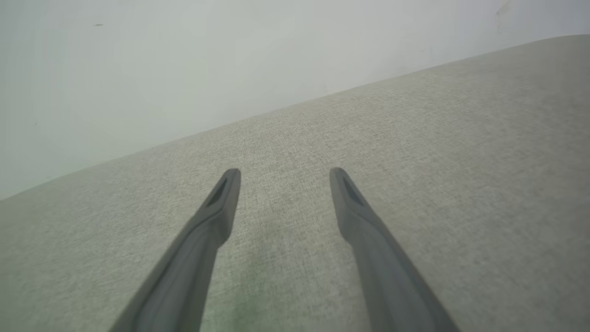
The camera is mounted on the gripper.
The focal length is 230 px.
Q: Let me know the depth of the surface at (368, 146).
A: 7.2 in
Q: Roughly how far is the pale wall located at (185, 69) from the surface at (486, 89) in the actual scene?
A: 18.3 in
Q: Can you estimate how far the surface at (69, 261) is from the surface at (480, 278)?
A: 9.6 in
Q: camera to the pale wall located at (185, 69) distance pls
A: 16.7 in
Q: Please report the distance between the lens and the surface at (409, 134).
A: 7.3 in
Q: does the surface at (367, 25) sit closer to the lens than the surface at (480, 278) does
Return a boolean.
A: false
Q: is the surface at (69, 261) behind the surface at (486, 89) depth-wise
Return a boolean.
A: false
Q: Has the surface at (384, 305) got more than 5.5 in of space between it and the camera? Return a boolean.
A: false
